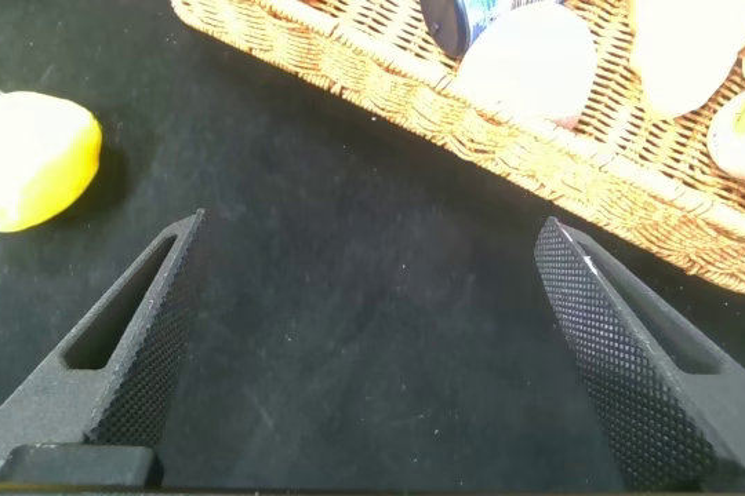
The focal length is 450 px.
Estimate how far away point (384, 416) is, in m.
0.24
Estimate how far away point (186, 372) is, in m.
0.25
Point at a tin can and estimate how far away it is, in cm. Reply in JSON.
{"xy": [458, 19], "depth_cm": 22.9}
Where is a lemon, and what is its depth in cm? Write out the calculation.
Pixel: (10, 152)
Edge pixels: (11, 93), (11, 230)
Span in pixels = 230 - 93 = 137 px
True span ≈ 7.5 cm
Distance = focal length · true span / span in pixels = 450 · 7.5 / 137 = 24.6 cm
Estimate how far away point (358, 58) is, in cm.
21.7
